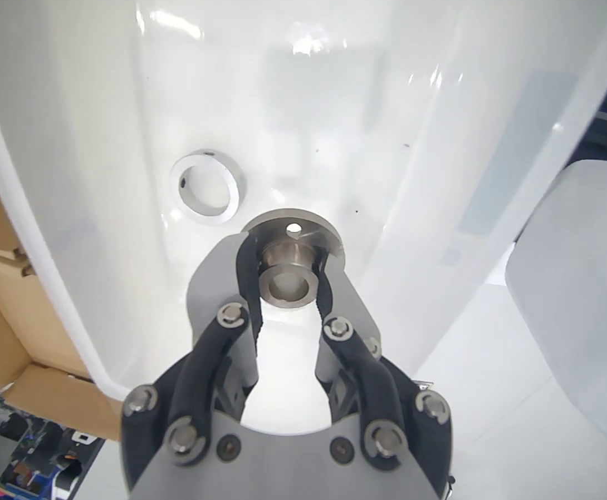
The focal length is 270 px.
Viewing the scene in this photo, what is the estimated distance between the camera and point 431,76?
5.79 inches

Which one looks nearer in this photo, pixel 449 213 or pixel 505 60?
pixel 505 60

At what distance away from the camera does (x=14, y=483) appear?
215.0 cm

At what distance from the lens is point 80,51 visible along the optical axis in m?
0.150

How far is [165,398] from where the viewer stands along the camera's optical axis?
0.222 ft

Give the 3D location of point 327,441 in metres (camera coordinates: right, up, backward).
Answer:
(0.006, -0.044, -0.058)

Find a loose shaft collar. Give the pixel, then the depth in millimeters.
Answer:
(206,187), 191 millimeters

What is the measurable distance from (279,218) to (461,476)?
3.015 metres

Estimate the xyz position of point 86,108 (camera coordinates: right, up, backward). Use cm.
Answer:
(-14.8, 9.8, -16.8)

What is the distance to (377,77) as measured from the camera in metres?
0.149

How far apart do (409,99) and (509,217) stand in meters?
0.107

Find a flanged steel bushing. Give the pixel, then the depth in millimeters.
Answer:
(293, 233), 131 millimeters

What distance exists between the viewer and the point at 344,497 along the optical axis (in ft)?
0.160

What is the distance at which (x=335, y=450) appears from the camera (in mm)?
57

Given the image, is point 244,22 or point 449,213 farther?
point 449,213

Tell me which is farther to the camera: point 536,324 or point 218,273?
point 536,324

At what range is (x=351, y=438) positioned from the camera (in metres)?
0.059

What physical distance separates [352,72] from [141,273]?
0.236 m

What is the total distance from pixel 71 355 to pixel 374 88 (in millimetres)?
482
